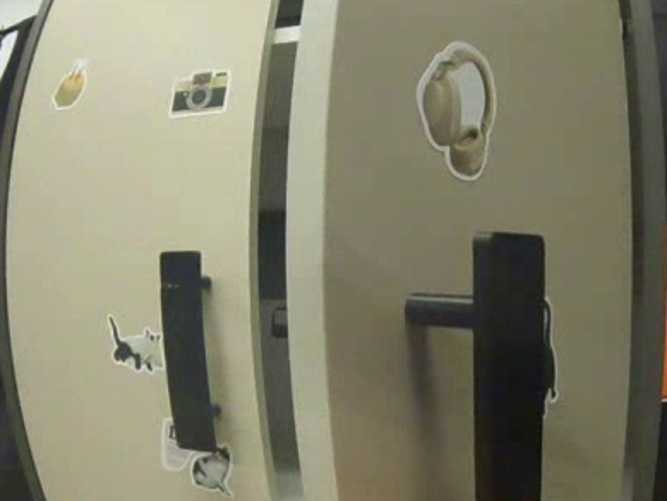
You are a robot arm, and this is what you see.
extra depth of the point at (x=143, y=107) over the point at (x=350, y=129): 6.2 inches
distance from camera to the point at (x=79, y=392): 11.5 inches
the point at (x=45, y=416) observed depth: 11.9 inches
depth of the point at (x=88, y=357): 11.4 inches
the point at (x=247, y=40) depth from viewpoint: 10.8 inches
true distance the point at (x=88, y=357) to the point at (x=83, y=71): 7.5 inches
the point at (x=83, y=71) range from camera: 11.8 inches
